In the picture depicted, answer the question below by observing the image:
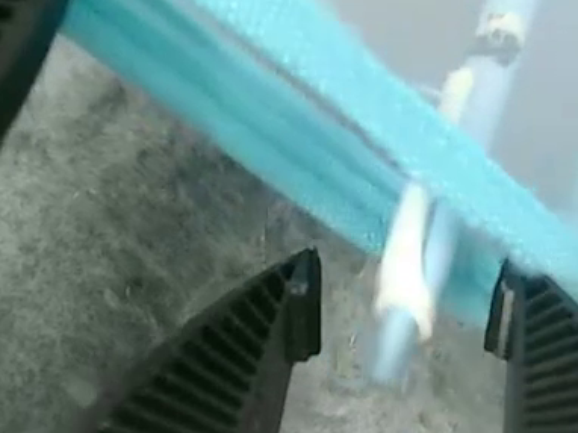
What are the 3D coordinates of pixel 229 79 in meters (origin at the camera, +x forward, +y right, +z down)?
(0.129, -0.011, -0.026)

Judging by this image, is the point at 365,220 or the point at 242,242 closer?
the point at 365,220

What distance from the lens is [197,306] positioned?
0.676 ft

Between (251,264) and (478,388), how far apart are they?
0.248 ft

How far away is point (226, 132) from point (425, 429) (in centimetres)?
11.3

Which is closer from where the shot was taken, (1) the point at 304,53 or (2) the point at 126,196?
(1) the point at 304,53

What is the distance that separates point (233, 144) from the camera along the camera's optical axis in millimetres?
137

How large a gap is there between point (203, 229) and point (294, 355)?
9.0 centimetres

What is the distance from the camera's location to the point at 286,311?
0.12m

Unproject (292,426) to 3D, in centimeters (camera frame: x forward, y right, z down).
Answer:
(20.4, 0.2, 6.0)

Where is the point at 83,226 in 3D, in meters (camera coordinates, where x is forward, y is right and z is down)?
(0.210, -0.059, 0.002)

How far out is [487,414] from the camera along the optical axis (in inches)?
7.77

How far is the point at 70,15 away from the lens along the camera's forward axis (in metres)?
0.12

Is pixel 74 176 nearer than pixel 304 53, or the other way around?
pixel 304 53

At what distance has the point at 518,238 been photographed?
4.57 inches

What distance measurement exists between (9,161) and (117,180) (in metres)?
0.03

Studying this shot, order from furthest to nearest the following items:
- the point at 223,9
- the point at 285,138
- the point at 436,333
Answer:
the point at 436,333
the point at 285,138
the point at 223,9

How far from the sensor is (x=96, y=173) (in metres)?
0.21

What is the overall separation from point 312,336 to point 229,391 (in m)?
0.03

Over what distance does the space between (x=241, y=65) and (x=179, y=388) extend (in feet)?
0.20

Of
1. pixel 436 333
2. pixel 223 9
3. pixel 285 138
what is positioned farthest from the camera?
pixel 436 333

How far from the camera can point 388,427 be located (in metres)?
0.20

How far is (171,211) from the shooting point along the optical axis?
0.21m
